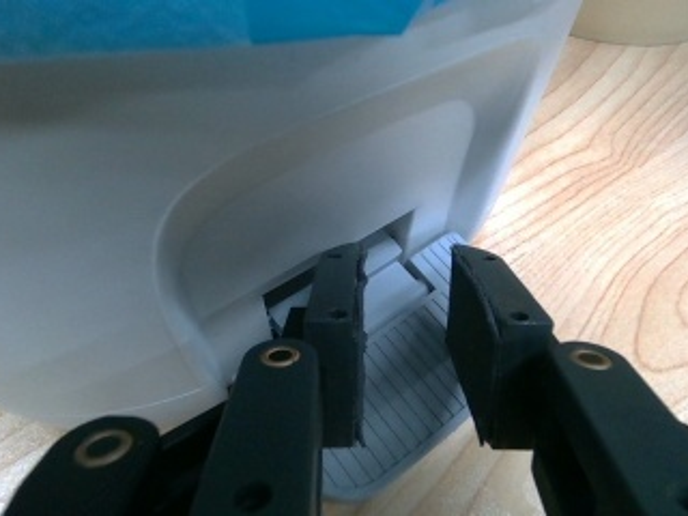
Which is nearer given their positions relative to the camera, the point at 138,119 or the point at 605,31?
the point at 138,119

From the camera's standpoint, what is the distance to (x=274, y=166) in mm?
69

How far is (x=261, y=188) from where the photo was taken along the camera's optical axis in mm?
71

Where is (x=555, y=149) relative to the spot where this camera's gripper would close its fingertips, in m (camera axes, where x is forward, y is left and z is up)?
(0.060, -0.066, 0.049)

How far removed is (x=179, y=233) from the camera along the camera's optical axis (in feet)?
0.216

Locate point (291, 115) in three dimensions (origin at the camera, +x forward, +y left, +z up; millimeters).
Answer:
(62, 7, 19)

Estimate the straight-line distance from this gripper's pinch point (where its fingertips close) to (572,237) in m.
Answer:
0.069

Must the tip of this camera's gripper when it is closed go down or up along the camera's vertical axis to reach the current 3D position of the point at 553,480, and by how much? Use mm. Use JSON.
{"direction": "down", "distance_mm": 24}

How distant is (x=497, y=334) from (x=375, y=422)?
0.111 feet

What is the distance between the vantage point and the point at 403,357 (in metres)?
0.098

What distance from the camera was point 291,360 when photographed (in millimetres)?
68

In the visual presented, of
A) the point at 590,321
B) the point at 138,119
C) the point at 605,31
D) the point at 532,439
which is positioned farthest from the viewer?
the point at 605,31

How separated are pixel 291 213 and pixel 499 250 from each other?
84 mm

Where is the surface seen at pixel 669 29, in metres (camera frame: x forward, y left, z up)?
(0.217, -0.157, 0.111)

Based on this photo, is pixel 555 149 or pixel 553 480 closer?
pixel 553 480

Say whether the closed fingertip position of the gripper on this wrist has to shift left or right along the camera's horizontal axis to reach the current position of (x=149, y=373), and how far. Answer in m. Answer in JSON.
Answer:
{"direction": "left", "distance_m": 0.046}

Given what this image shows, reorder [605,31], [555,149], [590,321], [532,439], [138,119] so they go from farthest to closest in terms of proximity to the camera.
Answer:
1. [605,31]
2. [555,149]
3. [590,321]
4. [532,439]
5. [138,119]

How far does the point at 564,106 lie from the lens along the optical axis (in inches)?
7.48

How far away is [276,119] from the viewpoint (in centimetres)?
6.1

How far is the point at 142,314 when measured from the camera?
0.072 m

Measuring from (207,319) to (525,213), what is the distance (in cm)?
11.0

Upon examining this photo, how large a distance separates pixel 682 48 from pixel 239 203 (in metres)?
0.254

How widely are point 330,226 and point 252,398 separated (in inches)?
1.27

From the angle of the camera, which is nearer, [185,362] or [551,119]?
[185,362]

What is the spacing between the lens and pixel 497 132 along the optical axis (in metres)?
0.102

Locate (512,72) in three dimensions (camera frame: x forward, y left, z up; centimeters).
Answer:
(8.8, -3.2, 3.6)

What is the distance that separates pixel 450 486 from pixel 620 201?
114 millimetres
